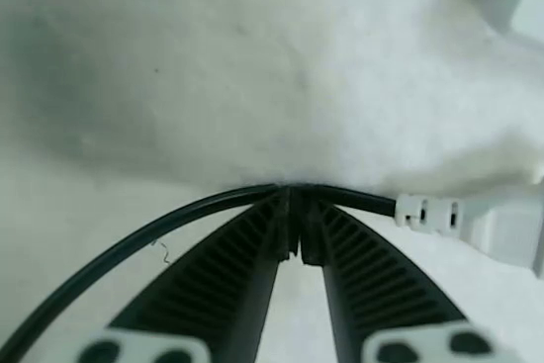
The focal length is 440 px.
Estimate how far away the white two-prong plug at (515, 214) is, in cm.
13.0
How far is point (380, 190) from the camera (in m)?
0.148
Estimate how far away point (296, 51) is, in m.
0.125
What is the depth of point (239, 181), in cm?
14.7
